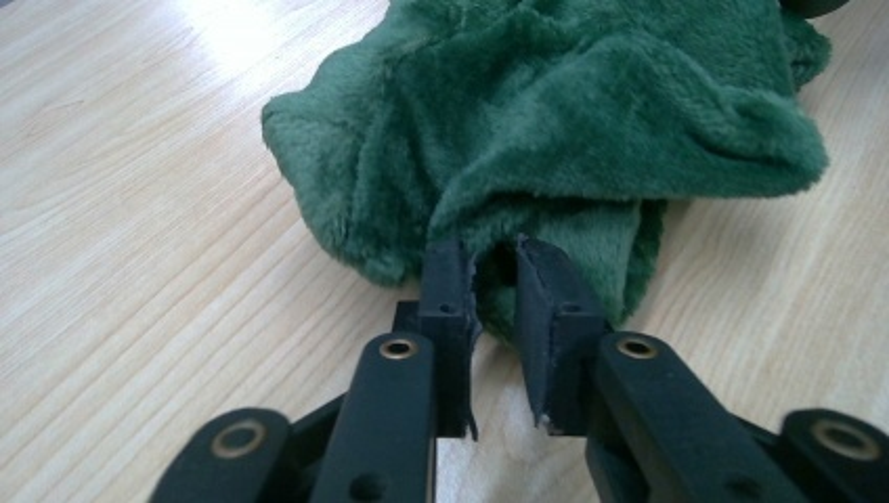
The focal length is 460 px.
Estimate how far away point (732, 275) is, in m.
0.133
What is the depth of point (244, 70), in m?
0.235
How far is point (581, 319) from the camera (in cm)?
7.4
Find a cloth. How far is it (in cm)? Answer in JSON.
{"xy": [510, 118], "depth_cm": 11.6}
